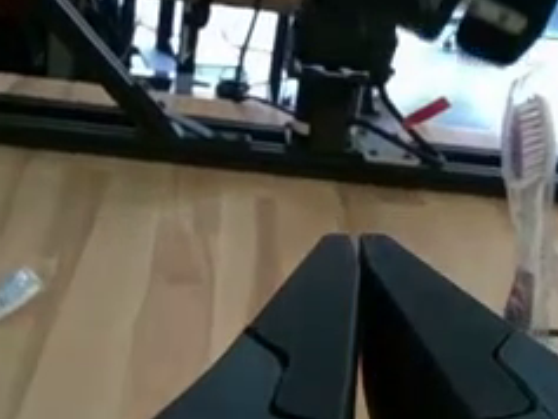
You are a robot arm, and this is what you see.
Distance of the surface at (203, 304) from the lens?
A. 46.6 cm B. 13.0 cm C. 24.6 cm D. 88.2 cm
A. 46.6 cm
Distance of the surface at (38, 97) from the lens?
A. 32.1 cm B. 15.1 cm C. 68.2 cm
C. 68.2 cm
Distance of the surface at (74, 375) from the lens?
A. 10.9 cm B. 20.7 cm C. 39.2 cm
C. 39.2 cm
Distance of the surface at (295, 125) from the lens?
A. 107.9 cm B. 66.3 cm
B. 66.3 cm
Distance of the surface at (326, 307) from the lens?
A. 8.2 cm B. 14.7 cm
A. 8.2 cm
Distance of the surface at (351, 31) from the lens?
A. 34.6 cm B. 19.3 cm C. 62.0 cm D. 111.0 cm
C. 62.0 cm
